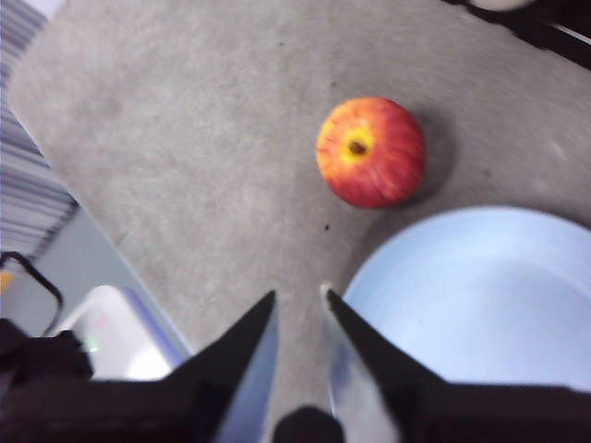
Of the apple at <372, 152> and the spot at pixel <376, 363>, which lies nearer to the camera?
spot at pixel <376, 363>
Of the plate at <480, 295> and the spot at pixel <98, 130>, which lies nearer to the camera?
plate at <480, 295>
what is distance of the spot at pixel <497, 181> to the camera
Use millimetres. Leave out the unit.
283
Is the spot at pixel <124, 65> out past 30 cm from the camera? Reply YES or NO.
YES
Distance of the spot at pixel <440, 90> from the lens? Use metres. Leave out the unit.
0.312
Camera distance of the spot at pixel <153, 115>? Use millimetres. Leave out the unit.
424
